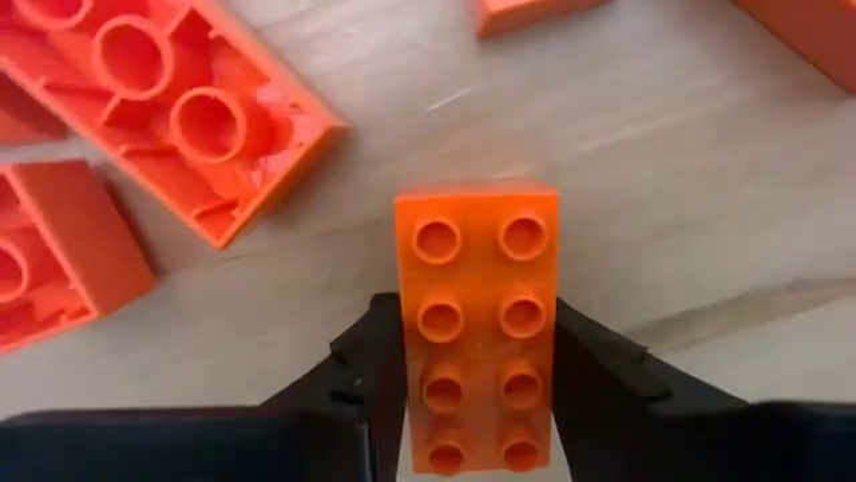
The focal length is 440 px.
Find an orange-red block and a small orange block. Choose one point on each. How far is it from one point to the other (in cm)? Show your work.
Orange-red block: at (31, 125), depth ≈ 8.5 cm
Small orange block: at (476, 234), depth ≈ 8.1 cm
Offset in the image plane ≈ 9.0 cm
Depth offset = 8.5 − 8.1 = 0.4 cm
Distance = √(offset in the image plane² + depth offset²) = √(9.0² + 0.4²) = 9.0 cm
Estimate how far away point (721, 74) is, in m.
0.093
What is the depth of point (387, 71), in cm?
9.1
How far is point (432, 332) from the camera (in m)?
0.084
